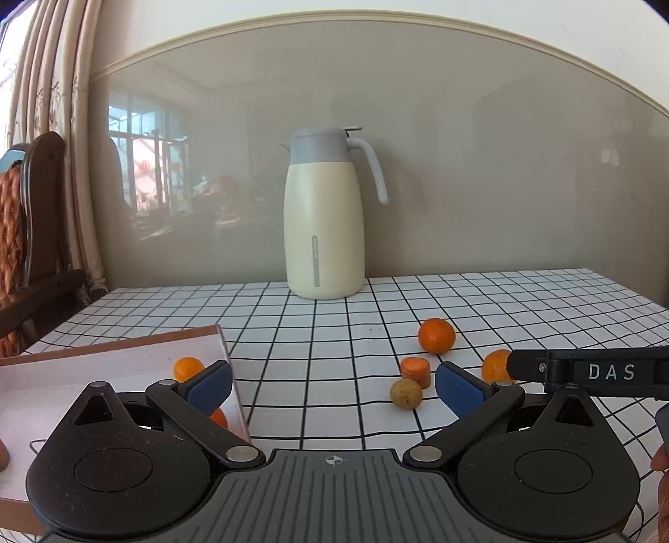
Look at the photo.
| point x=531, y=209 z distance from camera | 58 centimeters |
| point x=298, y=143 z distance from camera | 44 centimeters |
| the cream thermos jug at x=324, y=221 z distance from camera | 46 centimeters |
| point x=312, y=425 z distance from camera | 24 centimeters |
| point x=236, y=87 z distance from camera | 51 centimeters |
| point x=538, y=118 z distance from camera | 52 centimeters |
